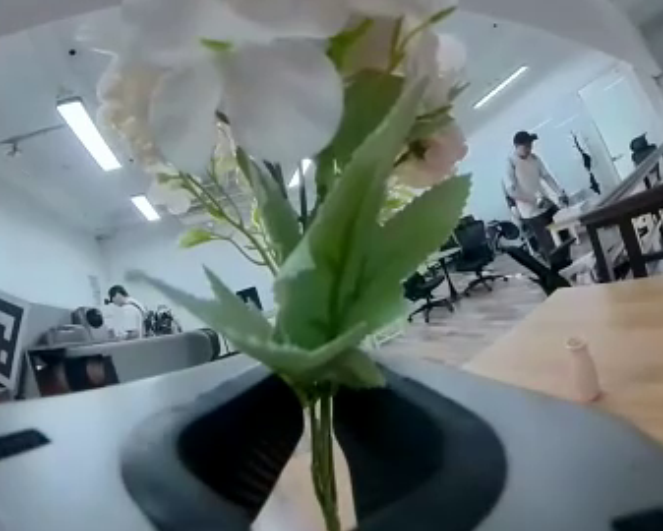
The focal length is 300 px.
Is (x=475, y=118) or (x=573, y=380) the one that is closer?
(x=573, y=380)

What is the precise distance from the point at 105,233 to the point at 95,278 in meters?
0.995

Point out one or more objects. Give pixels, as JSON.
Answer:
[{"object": "stem", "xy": [323, 463]}, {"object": "small tan vase", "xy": [587, 370]}]

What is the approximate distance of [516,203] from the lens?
2.867 metres

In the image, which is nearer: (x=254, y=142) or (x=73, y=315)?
(x=254, y=142)

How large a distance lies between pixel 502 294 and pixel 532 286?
398mm

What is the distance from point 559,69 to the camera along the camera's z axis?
371.9cm

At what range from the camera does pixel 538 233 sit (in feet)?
8.825

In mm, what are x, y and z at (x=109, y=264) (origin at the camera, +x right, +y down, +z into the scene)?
(-4460, 150, 5184)

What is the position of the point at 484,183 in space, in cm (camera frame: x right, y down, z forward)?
(320.6, -159.1, 560.8)

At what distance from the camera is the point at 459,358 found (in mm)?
2584

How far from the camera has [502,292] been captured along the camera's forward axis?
3.765 meters

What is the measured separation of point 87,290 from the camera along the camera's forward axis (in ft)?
14.548

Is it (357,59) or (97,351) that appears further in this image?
(97,351)

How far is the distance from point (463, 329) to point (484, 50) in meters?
4.601

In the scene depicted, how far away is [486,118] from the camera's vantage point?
517.1 cm

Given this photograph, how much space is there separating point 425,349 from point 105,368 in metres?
3.293

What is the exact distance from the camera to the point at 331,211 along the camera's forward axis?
0.273ft
